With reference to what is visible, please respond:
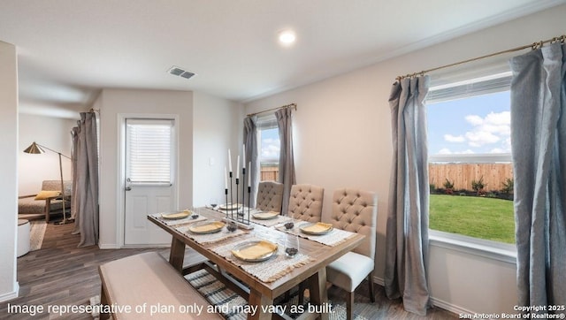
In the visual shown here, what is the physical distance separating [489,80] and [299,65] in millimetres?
1755

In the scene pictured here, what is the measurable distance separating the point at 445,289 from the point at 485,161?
116cm

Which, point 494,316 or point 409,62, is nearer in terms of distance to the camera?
point 494,316

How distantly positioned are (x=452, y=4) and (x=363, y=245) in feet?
6.62

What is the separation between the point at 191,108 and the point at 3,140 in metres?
1.96

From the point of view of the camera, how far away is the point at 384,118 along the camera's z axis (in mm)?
2361

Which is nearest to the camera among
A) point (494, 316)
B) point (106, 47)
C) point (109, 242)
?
point (494, 316)

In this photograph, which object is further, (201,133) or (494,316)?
(201,133)

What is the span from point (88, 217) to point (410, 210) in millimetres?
4576

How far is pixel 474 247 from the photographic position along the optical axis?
5.98 feet

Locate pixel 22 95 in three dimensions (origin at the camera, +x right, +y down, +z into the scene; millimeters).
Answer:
(-4369, -1075, 3730)

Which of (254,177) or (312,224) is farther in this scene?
(254,177)

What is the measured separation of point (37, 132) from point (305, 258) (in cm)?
738

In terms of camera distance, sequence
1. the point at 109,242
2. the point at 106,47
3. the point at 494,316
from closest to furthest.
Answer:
1. the point at 494,316
2. the point at 106,47
3. the point at 109,242

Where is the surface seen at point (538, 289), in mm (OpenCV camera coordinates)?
(1647, 836, 1436)

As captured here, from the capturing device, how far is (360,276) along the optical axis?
1793 mm

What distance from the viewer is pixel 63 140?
18.8 ft

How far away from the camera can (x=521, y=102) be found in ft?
5.20

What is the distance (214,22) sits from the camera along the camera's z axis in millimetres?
1789

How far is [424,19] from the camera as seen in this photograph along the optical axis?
175cm

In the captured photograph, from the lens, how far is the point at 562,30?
1.53 m

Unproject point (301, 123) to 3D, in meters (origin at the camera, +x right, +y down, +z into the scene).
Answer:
(0.26, -0.52, 3.17)

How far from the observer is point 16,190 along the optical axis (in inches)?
85.7
